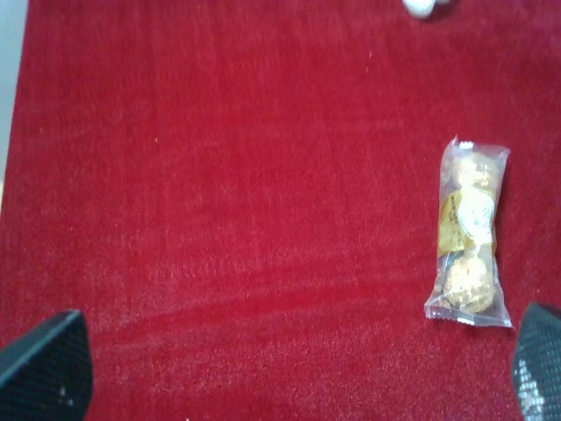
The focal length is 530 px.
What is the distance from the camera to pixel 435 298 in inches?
13.30

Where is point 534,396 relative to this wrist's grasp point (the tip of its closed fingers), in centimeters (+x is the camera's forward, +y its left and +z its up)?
(-3.5, -3.8, 0.0)

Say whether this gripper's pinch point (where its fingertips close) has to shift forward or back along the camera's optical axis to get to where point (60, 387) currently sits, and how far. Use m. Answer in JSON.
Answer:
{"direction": "back", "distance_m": 0.032}

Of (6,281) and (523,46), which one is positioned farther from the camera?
(523,46)

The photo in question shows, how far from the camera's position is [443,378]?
34.3 cm

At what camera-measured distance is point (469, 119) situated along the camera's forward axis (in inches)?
16.63

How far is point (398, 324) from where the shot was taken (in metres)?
0.36

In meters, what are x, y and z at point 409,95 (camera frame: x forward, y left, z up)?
(0.433, -0.101, 0.096)

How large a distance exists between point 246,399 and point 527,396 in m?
0.27

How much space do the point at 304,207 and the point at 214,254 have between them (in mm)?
75

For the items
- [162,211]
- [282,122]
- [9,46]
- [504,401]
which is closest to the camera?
[504,401]

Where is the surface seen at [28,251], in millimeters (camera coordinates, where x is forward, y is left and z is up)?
(382, 183, -27)

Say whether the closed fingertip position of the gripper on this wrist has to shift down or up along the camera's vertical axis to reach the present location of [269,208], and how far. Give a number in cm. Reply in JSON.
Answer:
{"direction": "up", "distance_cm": 3.4}

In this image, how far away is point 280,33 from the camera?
46.0cm

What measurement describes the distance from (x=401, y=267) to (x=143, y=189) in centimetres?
19.8

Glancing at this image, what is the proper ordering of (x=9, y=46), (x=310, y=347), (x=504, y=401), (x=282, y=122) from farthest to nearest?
(x=9, y=46)
(x=282, y=122)
(x=310, y=347)
(x=504, y=401)

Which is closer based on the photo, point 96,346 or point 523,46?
point 96,346

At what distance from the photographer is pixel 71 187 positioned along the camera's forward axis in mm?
402

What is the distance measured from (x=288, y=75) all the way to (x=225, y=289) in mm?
188

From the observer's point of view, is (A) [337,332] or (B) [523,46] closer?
(A) [337,332]

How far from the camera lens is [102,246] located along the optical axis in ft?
1.26

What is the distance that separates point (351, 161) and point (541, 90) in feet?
0.55

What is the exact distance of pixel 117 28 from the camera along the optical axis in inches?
18.28

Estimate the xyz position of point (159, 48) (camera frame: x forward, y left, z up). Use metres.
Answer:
(0.454, 0.107, 0.140)

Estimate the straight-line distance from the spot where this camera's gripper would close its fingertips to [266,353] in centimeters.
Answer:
23.6

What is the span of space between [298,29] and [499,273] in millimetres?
259

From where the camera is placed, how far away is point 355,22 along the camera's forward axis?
1.523 ft
